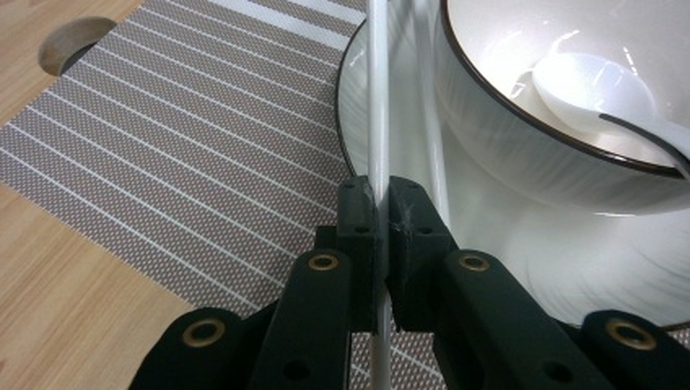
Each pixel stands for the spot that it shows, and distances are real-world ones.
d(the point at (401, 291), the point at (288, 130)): 0.119 metres
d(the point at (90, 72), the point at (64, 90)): 0.017 metres
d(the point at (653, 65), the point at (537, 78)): 0.042 metres
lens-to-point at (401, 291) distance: 0.082 metres
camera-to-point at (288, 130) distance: 0.179 metres
